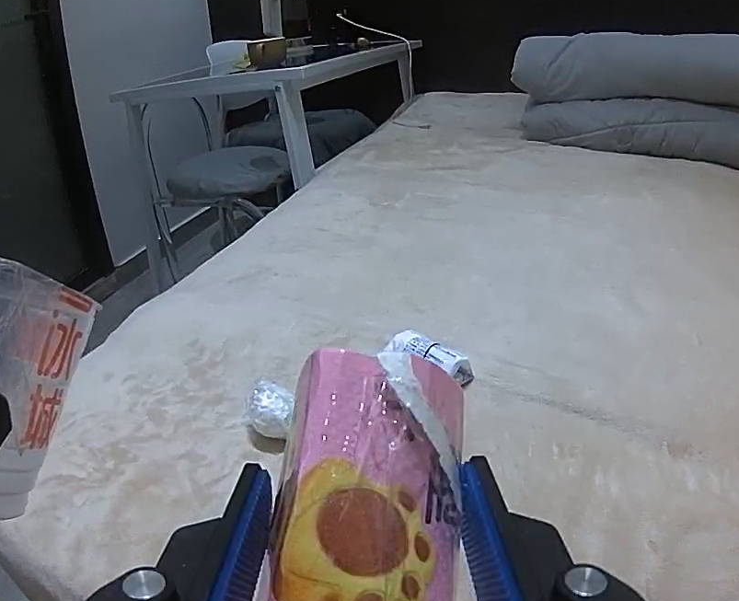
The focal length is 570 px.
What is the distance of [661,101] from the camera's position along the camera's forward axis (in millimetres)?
1231

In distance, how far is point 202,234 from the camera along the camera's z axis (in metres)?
2.306

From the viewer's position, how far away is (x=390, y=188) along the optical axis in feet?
3.537

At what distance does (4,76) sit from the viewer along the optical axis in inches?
53.42

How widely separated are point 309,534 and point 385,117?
2.192 m

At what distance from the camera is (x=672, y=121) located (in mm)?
1208

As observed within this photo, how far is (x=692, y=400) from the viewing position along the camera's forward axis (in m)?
0.480

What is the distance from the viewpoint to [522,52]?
1381 mm

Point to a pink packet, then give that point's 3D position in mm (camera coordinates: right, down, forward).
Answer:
(366, 512), at (0, 39, 99)

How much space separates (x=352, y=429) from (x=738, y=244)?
3.019ft

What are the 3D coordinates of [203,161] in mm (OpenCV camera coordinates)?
(-523, -447, 1710)

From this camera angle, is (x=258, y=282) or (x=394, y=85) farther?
(x=394, y=85)

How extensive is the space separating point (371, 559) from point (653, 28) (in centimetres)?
207.7

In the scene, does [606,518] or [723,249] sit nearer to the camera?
[606,518]

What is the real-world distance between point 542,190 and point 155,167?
3.970 ft

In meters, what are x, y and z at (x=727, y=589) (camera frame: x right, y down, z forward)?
(0.260, 0.201, 0.306)

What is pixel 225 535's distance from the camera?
0.089m

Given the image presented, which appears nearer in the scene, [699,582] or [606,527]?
[699,582]
